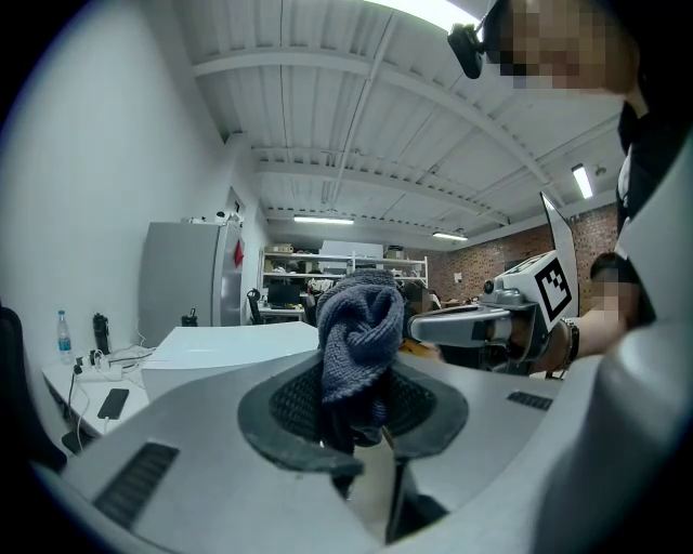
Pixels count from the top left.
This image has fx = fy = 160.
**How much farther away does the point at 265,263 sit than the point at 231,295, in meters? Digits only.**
2.29

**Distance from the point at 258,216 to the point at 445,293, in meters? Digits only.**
5.50

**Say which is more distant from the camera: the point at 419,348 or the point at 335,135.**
point at 335,135

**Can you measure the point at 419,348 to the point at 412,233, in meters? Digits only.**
3.78

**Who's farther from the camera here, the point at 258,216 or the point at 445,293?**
point at 445,293

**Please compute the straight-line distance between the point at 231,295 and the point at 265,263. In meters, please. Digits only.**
2.50

